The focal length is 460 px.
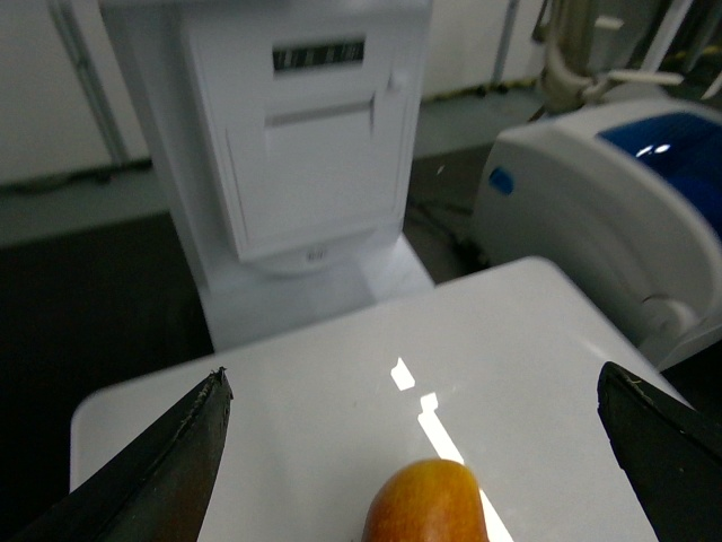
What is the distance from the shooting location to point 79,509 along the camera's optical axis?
0.06 m

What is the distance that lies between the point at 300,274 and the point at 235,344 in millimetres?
78

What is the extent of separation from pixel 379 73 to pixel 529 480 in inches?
10.70

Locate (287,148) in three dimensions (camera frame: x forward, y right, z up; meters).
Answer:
(0.283, -0.053, 0.083)

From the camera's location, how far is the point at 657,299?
0.35 m

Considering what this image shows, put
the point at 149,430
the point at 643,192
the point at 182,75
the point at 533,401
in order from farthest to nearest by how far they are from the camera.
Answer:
the point at 643,192, the point at 533,401, the point at 182,75, the point at 149,430

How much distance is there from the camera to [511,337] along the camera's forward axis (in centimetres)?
35.1

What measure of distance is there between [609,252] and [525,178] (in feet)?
0.32

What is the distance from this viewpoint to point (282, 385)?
12.38 inches

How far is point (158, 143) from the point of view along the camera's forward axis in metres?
0.29

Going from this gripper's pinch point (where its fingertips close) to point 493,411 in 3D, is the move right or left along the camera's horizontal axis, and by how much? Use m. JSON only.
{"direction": "right", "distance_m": 0.074}

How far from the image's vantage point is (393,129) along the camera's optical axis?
33.1 centimetres

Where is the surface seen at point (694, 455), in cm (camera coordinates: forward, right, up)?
(7.4, 5.3, -2.9)

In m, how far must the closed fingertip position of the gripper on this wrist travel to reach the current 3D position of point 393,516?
0.15

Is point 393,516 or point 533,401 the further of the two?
point 533,401

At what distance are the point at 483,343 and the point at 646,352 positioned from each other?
134mm

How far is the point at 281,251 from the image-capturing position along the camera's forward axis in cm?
34.4

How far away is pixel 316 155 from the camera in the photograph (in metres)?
0.29

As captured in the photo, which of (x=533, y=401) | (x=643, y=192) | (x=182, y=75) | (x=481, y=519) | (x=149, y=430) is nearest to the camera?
(x=149, y=430)

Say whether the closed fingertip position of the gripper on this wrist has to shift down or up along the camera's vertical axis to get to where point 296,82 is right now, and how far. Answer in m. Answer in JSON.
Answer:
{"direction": "up", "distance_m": 0.139}

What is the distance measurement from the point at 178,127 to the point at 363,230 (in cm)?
15.9

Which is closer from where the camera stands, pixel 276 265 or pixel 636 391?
pixel 636 391

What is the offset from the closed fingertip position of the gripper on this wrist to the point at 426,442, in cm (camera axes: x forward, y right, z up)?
(19.2, 2.6, -8.1)

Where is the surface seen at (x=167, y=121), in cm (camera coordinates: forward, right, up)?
(27.2, -12.3, 9.6)

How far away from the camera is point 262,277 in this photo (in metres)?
0.37

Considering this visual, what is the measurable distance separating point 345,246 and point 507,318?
145 millimetres
